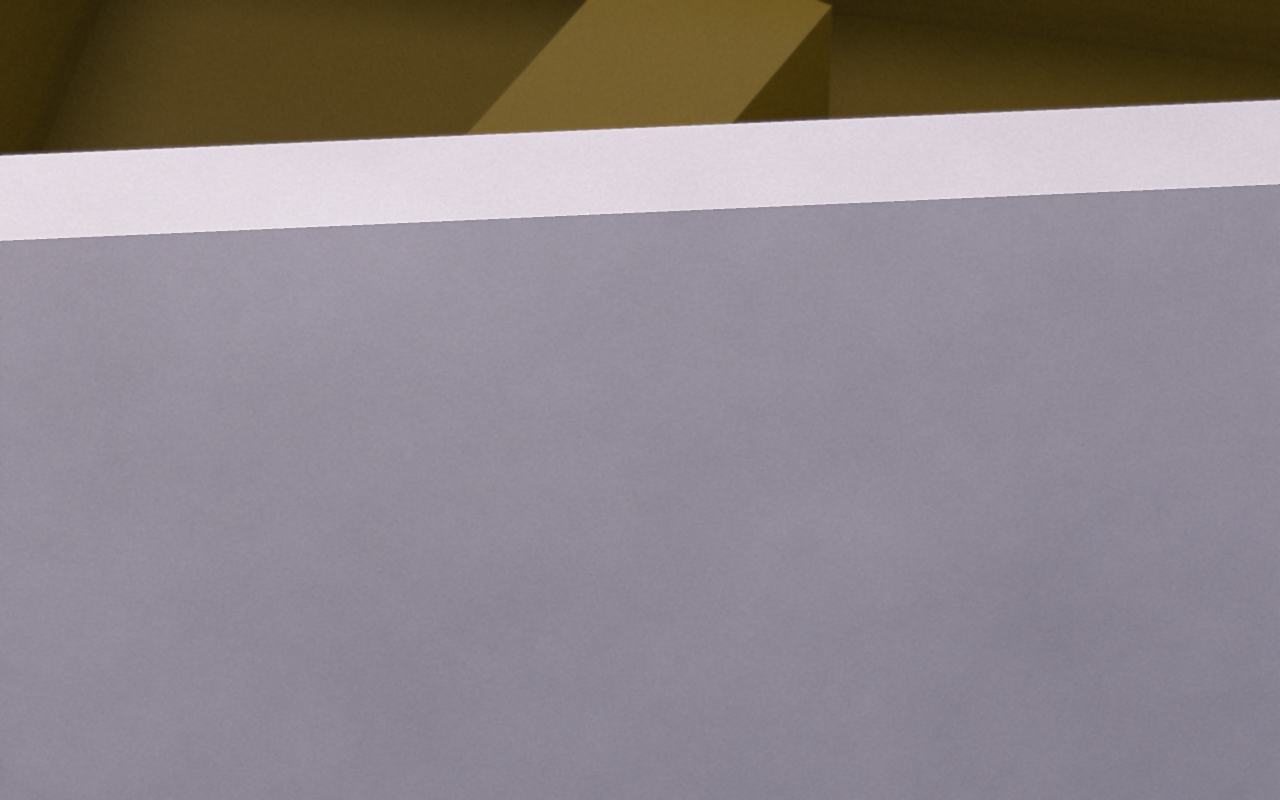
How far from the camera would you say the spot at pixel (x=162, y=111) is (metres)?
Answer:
1.7 m
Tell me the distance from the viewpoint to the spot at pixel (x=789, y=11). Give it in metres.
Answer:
1.7 m
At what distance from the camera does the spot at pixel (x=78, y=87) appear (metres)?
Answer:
1.8 m
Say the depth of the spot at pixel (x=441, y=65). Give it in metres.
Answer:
1.8 m
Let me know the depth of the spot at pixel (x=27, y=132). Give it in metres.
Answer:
1.7 m
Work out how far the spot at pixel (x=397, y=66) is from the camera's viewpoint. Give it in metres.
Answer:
1.8 m
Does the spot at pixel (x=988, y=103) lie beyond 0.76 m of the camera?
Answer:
yes
